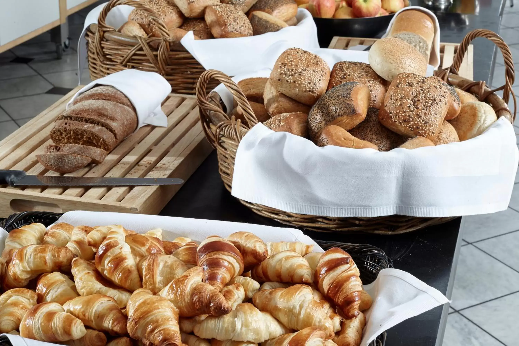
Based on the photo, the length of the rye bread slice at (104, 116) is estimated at 0.4 feet.
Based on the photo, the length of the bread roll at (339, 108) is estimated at 0.4 feet.
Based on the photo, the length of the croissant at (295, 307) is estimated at 0.3 feet.
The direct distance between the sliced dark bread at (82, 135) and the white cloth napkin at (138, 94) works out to 0.5 feet.
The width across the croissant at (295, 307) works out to 0.2 feet.
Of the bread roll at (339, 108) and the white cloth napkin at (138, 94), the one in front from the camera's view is the bread roll.
